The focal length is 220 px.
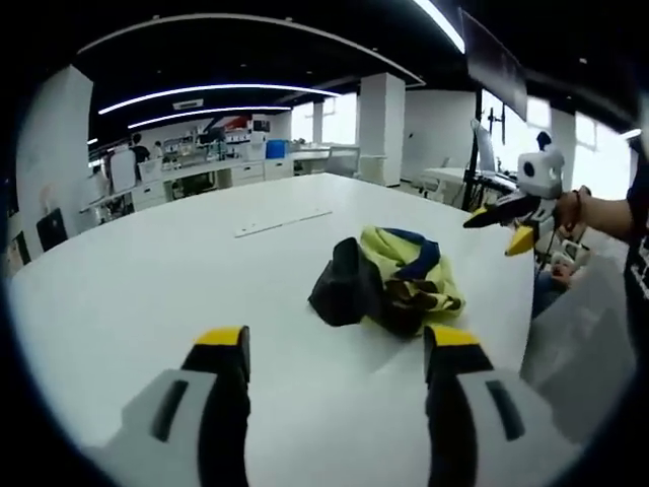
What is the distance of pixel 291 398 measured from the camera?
0.163 metres

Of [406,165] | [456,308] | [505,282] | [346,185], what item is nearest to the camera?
[456,308]

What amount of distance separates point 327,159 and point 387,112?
1.970m

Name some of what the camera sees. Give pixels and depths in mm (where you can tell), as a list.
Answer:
- crumpled garment (390, 279): 267 mm
- white worktop (152, 294)

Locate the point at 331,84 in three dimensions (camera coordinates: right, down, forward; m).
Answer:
(-0.078, -3.745, 4.197)

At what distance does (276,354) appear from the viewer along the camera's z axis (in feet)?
0.687

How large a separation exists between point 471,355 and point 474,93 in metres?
5.243

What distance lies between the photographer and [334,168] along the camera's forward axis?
280.6cm

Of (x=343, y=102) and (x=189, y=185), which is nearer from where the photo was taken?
(x=189, y=185)

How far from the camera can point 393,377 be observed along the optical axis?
0.186 metres

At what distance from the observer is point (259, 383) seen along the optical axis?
0.568 feet

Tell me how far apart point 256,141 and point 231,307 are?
2.483 m

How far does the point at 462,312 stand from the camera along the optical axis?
26.6 centimetres

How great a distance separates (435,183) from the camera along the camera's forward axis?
111.52 inches

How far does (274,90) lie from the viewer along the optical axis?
186.05 inches

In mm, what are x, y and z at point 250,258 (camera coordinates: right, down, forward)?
(-162, 36, 394)

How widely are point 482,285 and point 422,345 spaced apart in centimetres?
19.9

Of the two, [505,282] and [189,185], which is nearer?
[505,282]
